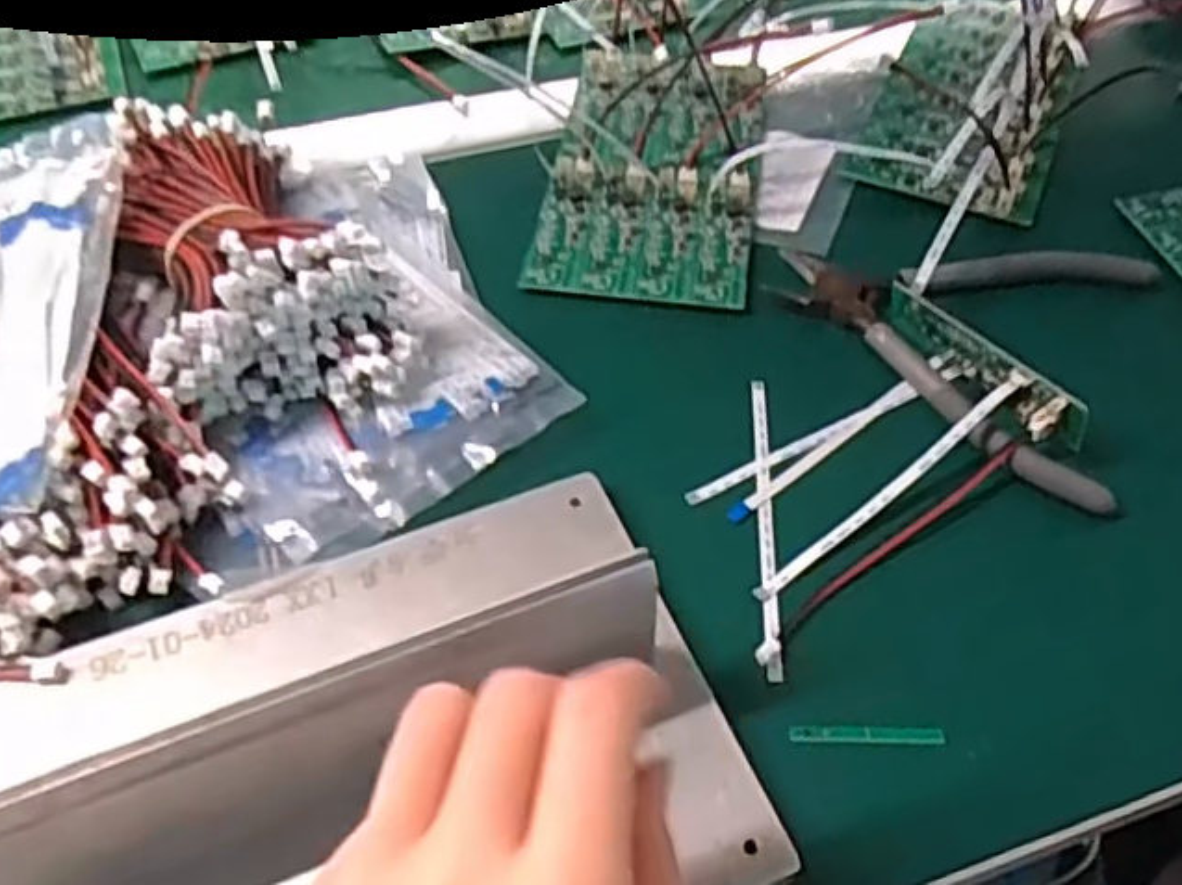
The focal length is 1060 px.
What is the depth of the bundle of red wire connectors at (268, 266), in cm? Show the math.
Edge pixels: (213, 114), (213, 424)
True size parallel to the image plane ≈ 11.0 cm
Apparent size = 424 - 114 = 310 px
Distance from the camera = focal length · true size / apparent size = 1060 · 11.0 / 310 = 37.6 cm
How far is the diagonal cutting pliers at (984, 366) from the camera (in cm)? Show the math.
Edge pixels: (780, 255), (1115, 498)
True size parallel to the image plane ≈ 15.9 cm
Apparent size = √((1115 - 780)² + (498 - 255)²) = 414 px
Distance from the camera = focal length · true size / apparent size = 1060 · 15.9 / 414 = 40.7 cm
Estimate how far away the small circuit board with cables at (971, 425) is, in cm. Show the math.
Edge pixels: (684, 498), (1067, 392)
True size parallel to the image plane ≈ 13.3 cm
Apparent size = √((1067 - 684)² + (498 - 392)²) = 397 px
Distance from the camera = focal length · true size / apparent size = 1060 · 13.3 / 397 = 35.5 cm
